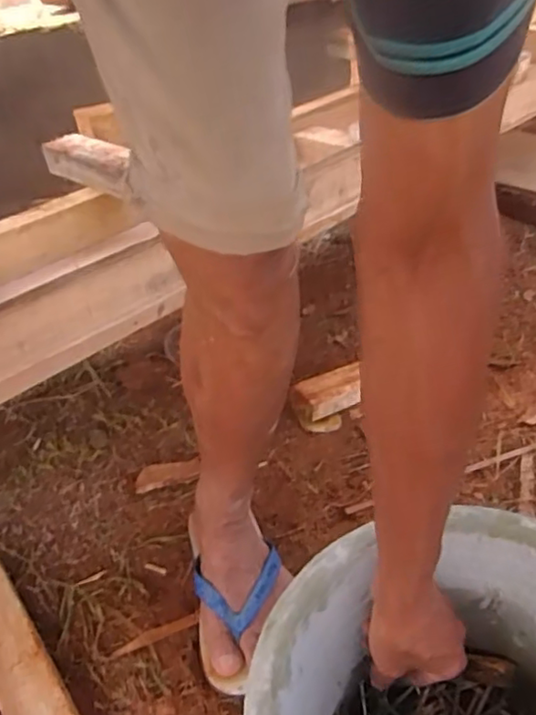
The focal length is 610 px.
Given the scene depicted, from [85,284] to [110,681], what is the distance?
408 mm

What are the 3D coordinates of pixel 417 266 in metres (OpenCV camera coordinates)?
(0.070, -0.040, 0.292)

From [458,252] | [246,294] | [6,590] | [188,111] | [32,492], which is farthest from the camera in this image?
[32,492]

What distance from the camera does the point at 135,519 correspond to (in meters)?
0.765

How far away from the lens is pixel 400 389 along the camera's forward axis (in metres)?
0.318

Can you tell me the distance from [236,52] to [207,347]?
199 mm

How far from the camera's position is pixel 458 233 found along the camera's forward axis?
275 millimetres

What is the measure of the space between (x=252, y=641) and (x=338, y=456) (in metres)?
0.340

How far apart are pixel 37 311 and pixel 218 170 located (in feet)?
1.137

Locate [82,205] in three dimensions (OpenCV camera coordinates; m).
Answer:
(-0.240, -0.190, 0.843)

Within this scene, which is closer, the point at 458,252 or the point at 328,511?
the point at 458,252

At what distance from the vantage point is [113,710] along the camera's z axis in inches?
22.31

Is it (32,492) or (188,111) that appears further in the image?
(32,492)

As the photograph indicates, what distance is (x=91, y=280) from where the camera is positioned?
0.656 metres

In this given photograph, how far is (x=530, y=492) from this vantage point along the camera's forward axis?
76.1cm

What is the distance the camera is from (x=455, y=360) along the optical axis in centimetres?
30.0

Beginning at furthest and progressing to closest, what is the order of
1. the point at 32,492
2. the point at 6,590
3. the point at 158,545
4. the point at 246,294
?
1. the point at 32,492
2. the point at 158,545
3. the point at 6,590
4. the point at 246,294

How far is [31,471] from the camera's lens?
2.712 ft

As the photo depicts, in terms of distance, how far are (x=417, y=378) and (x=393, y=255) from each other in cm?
6.2

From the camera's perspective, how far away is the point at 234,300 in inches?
16.16

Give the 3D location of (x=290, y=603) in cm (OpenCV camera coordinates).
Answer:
(1.6, 18.1, 42.6)

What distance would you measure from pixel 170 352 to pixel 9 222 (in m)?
0.330

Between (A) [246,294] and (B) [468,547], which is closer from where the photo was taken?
(A) [246,294]
